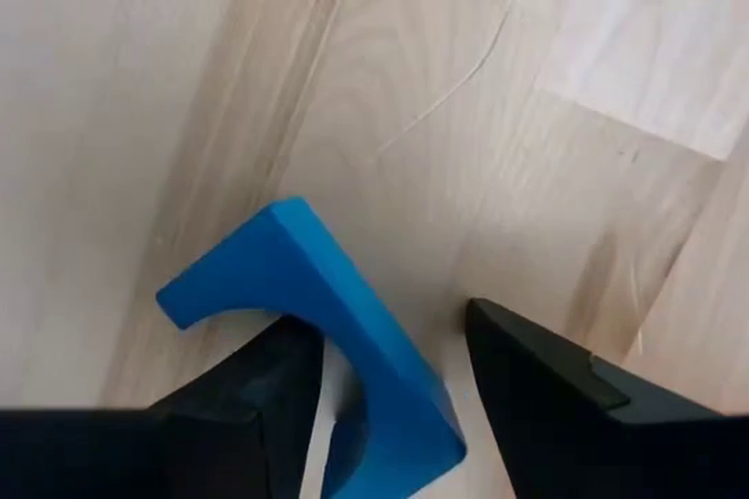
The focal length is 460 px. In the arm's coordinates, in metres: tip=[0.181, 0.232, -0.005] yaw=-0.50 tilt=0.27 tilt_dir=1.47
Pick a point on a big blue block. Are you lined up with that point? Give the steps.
Big blue block: at (278, 269)
Going straight down, the gripper lands at: (397, 329)
Error right in the picture ≈ -0.024 m
Error up in the picture ≈ 0.017 m
Picture right, in the arm's axes = (cos(yaw), sin(yaw)) = (cos(-0.50), sin(-0.50)) = (0.878, -0.479)
Picture up, in the arm's axes = (-sin(yaw), cos(yaw)) = (0.479, 0.878)
Move = error right × picture right + error up × picture up = -0.024 × (0.878, -0.479) + 0.017 × (0.479, 0.878) = (-0.013, 0.026) m
New position = tip + move = (0.181, 0.232) + (-0.013, 0.026) = (0.168, 0.258) m
Distance to move = √((-0.013)² + 0.026²) = 0.029 m
Lined up (within 0.02 m)? 0.029 ≥ 0.02, so no
